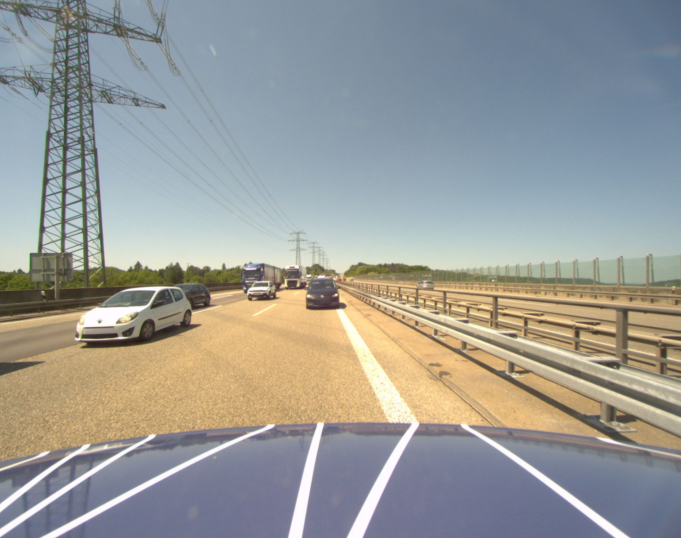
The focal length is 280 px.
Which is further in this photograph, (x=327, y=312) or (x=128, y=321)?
(x=327, y=312)

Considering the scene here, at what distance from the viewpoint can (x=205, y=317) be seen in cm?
1278

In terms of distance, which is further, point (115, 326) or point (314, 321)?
point (314, 321)

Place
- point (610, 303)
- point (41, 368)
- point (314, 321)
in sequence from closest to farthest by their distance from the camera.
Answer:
point (41, 368)
point (314, 321)
point (610, 303)

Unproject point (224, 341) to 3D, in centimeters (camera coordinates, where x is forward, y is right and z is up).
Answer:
(752, -328, -203)

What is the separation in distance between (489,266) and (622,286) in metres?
18.1

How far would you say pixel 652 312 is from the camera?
1642cm

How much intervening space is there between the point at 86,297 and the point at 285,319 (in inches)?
660

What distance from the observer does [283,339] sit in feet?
25.3

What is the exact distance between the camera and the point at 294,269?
44571 mm

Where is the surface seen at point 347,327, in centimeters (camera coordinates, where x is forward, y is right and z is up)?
(942, 19, -198)

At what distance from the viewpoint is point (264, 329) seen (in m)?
9.34

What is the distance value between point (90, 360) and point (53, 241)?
52092 mm

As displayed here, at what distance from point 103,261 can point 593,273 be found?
6789cm

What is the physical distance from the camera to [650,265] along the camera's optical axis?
22.5 m

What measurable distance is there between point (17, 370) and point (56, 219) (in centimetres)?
5225

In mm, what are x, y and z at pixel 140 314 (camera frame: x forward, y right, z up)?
(7051, -5377, -1227)

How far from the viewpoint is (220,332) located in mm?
9027

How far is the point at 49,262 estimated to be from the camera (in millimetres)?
16041

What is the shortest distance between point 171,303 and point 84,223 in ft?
161

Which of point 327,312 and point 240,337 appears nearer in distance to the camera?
point 240,337

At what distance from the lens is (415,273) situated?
76.4 m

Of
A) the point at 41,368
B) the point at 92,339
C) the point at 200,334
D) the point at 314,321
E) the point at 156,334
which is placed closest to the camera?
the point at 41,368
